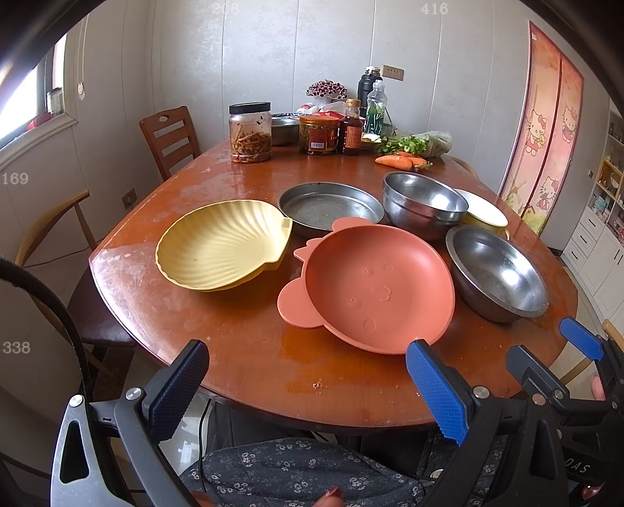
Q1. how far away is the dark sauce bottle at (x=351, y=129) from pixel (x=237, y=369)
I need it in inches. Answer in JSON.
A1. {"value_in": 22.7}

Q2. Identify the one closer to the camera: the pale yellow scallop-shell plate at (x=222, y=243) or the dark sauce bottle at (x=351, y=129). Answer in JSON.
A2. {"value": "pale yellow scallop-shell plate"}

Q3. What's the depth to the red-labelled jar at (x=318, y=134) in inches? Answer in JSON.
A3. {"value_in": 20.1}

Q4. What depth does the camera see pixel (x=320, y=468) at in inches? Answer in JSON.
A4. {"value_in": 8.0}

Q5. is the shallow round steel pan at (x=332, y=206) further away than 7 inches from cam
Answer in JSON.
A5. {"value": true}

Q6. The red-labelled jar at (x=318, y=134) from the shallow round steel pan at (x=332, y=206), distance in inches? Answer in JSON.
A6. {"value_in": 11.5}

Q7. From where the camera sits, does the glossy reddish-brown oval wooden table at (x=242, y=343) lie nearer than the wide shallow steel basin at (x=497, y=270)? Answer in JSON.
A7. {"value": true}

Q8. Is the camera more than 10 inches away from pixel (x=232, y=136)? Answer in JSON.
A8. {"value": true}

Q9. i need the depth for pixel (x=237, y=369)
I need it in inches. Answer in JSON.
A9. {"value_in": 6.3}

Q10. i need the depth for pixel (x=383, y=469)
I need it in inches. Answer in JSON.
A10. {"value_in": 7.8}

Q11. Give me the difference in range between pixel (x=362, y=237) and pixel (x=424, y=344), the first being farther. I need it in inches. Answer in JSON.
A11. {"value_in": 6.0}

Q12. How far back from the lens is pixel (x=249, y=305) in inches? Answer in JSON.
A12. {"value_in": 8.0}

